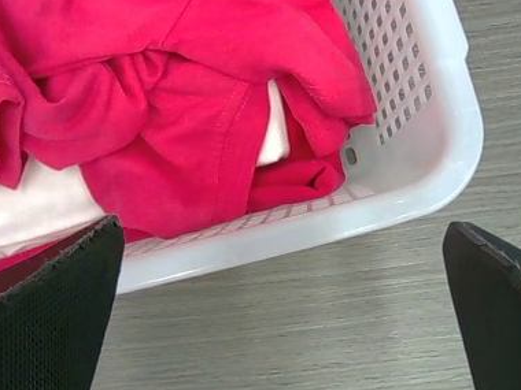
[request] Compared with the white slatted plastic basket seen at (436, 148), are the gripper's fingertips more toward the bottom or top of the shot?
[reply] bottom
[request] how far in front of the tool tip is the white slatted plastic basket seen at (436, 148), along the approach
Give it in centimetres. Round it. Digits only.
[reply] 7
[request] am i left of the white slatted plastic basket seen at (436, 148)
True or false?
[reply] true
